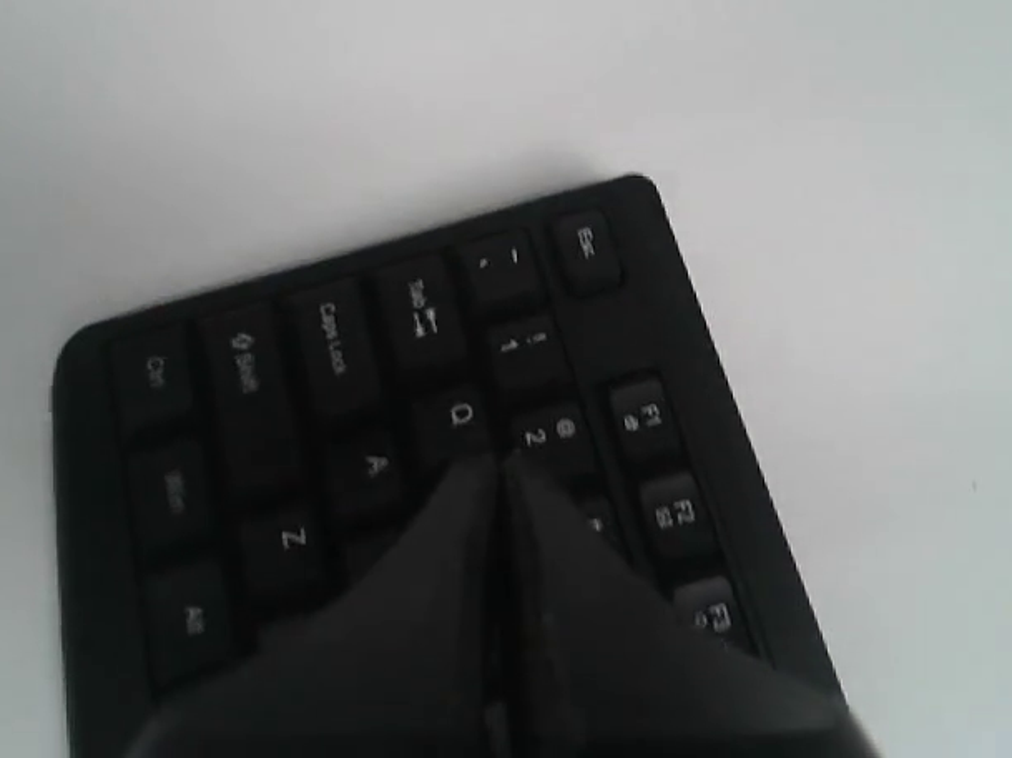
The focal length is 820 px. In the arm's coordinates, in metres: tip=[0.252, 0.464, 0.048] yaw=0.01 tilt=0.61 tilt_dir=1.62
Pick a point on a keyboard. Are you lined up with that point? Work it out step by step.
Keyboard: pixel (333, 351)
Spot straight below the gripper: (496, 549)
Offset right in the picture ≈ -0.035 m
Offset up in the picture ≈ 0.040 m
Picture right, in the arm's axes = (cos(yaw), sin(yaw)) = (cos(0.01), sin(0.01)) = (1.000, 0.010)
Picture up, in the arm's axes = (-sin(yaw), cos(yaw)) = (-0.010, 1.000)
Move = offset right * picture right + offset up * picture up = -0.035 * (1.000, 0.010) + 0.040 * (-0.010, 1.000) = (-0.035, 0.040) m
New position = tip + move = (0.252, 0.464) + (-0.035, 0.040) = (0.217, 0.504) m
Length of the move = sqrt((-0.035)^2 + 0.040^2) = 0.053 m
Lined up (within 0.02 m)? 0.053 >= 0.02, so no
